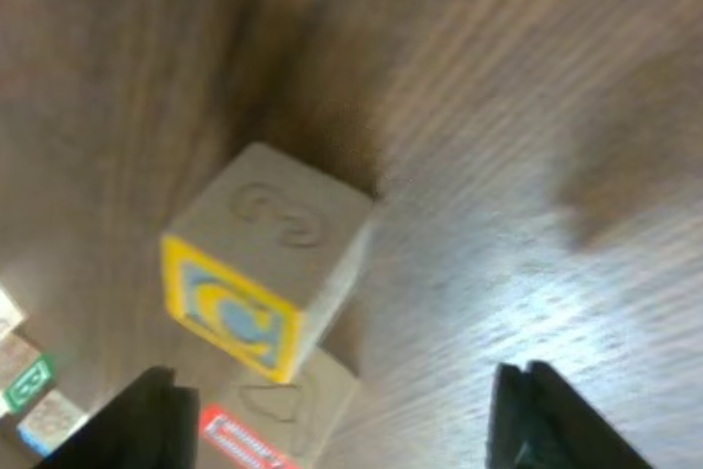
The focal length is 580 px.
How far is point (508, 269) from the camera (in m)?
0.11
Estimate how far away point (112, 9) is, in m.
0.12
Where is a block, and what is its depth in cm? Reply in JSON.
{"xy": [267, 240], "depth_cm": 10.6}
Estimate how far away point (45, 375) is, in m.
0.35
